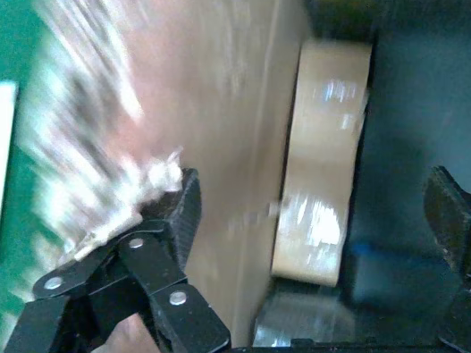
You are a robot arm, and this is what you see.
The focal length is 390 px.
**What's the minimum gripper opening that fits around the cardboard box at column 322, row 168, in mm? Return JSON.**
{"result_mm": 52}

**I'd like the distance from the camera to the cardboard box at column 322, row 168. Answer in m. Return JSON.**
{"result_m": 0.30}

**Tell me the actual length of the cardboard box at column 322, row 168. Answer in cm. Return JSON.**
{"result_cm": 19}

